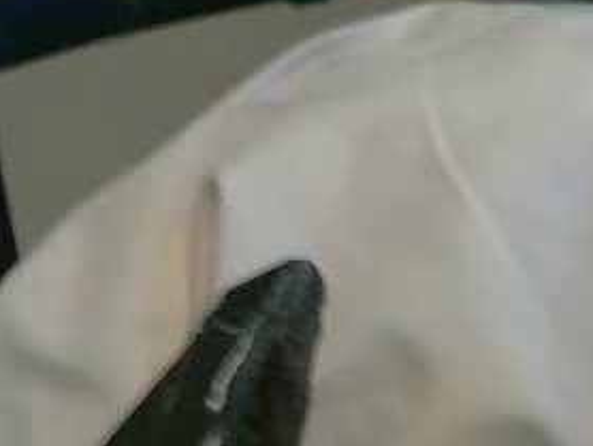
Compared with point <557, 109>, is point <158, 220> farther from the camera? Answer yes or no.
Yes
Is point <291, 150> nearer the camera than point <404, 289>, or is it the reverse? Tell me briefly.
Looks like point <404, 289>.
From the camera's point of view, which is nearer: point <246, 321> or point <542, 233>? Answer in a sentence.
Point <246, 321> is the nearer one.
Work out how far point <363, 282> is from the camera's viewpoint. Round it. Tell me briefly.
19 cm or so.
